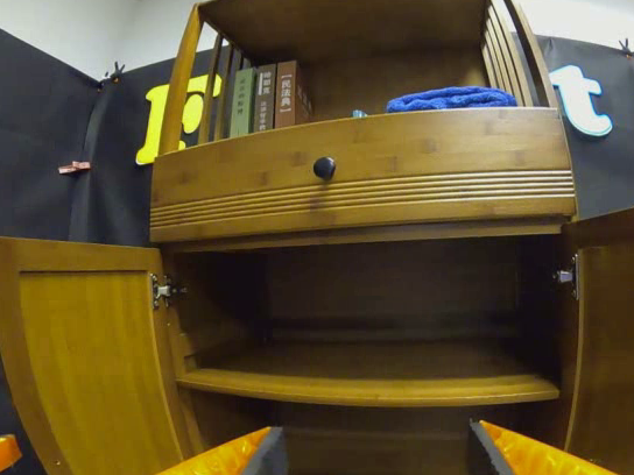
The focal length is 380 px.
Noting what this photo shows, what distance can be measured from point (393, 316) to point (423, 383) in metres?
0.311

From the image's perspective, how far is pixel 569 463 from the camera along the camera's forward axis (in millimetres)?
76

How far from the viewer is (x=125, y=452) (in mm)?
334

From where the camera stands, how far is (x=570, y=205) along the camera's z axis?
1.121 ft

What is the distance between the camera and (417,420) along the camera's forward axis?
0.707 meters

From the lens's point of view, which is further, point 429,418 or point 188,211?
point 429,418

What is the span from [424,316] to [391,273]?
0.126m

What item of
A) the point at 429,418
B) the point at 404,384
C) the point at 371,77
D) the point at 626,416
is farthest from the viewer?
the point at 371,77

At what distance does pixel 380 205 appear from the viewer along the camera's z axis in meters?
0.398

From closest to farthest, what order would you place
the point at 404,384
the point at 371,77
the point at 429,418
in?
the point at 404,384
the point at 429,418
the point at 371,77

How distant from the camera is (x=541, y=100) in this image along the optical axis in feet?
1.295

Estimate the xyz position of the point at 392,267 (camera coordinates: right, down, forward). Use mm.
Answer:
(157, 70, 766)

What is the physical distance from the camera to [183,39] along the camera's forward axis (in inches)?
21.49

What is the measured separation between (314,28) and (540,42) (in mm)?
784

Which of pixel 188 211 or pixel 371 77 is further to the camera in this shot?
pixel 371 77

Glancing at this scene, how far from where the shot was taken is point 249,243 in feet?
1.454

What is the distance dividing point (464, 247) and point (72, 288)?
0.701 m

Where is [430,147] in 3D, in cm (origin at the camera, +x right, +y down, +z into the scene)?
(12.4, -11.7, 39.3)

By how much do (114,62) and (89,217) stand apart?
0.663 metres

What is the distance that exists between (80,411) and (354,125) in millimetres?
512

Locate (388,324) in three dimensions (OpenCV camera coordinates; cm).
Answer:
(14.8, 20.7, 75.1)

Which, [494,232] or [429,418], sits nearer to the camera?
[494,232]

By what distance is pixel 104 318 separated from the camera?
1.205ft
